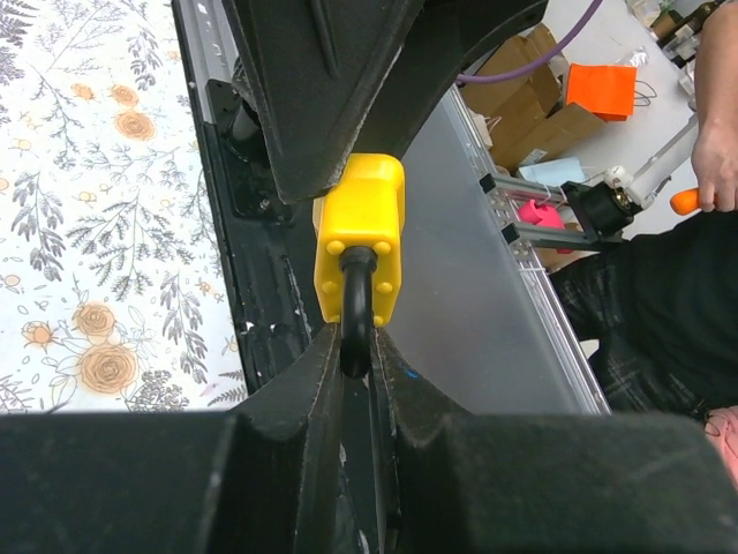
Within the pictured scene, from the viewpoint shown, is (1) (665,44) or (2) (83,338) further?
(1) (665,44)

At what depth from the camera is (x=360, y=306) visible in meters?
0.12

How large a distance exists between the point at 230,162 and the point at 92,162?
13.7 cm

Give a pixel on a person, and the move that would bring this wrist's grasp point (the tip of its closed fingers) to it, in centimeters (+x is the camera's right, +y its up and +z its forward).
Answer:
[680, 335], offset (58.9, -8.1, 66.8)

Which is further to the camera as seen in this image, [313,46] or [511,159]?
[511,159]

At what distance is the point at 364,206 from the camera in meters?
0.13

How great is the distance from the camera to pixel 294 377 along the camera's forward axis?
0.321ft

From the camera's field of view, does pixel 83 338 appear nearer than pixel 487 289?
Yes

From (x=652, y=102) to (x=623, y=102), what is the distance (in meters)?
0.20

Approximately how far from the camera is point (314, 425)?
72 mm

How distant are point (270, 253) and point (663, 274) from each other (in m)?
0.77

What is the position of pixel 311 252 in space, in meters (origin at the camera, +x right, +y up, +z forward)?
(-0.055, 0.033, 0.520)

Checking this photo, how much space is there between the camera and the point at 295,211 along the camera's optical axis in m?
0.54

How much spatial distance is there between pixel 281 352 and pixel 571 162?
2.06m

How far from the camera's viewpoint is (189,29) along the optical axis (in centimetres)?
58.3

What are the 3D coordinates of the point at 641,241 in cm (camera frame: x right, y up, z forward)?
(58.8, 8.2, 93.5)

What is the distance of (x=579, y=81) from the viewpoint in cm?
189.8

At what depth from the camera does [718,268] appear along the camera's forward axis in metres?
0.77
